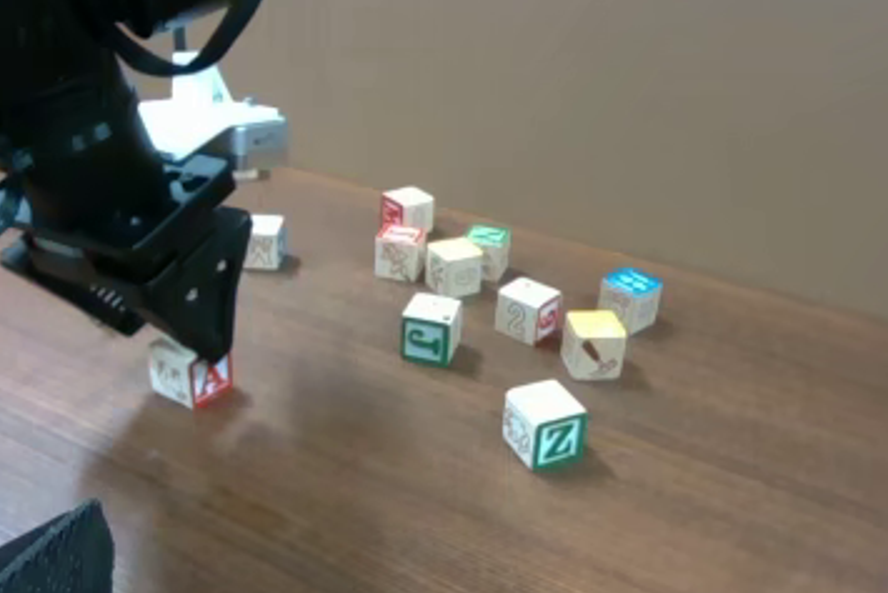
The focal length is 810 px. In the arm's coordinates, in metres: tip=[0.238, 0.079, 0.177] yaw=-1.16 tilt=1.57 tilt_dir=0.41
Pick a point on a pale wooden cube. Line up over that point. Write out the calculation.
Pale wooden cube: pixel (526, 299)
Going straight down, the gripper lands: below the image
Error right in the image ≈ 0.026 m
Error up in the image ≈ 0.376 m
Image right, in the arm's axes = (cos(yaw), sin(yaw)) = (cos(-1.16), sin(-1.16)) = (0.399, -0.917)
Image up, in the arm's axes = (-sin(yaw), cos(yaw)) = (0.917, 0.399)
Move = error right · image right + error up · image up = 0.026 · (0.399, -0.917) + 0.376 · (0.917, 0.399) = (0.355, 0.126) m
Target = tip + move = (0.238, 0.079) + (0.355, 0.126) = (0.593, 0.205) m
Length of the move = √(0.355² + 0.126²) = 0.377 m
Lined up before moving (within 0.02 m)? 0.377 ≥ 0.02, so no
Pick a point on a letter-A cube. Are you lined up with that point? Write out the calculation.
Letter-A cube: pixel (544, 419)
Going straight down, the gripper lands: below the image
Error right in the image ≈ 0.032 m
Error up in the image ≈ 0.252 m
Image right, in the arm's axes = (cos(yaw), sin(yaw)) = (cos(-1.16), sin(-1.16)) = (0.399, -0.917)
Image up, in the arm's axes = (-sin(yaw), cos(yaw)) = (0.917, 0.399)
Move = error right · image right + error up · image up = 0.032 · (0.399, -0.917) + 0.252 · (0.917, 0.399) = (0.244, 0.071) m
Target = tip + move = (0.238, 0.079) + (0.244, 0.071) = (0.482, 0.150) m
Length of the move = √(0.244² + 0.071²) = 0.254 m
Lined up (within 0.02 m)? 0.254 ≥ 0.02, so no
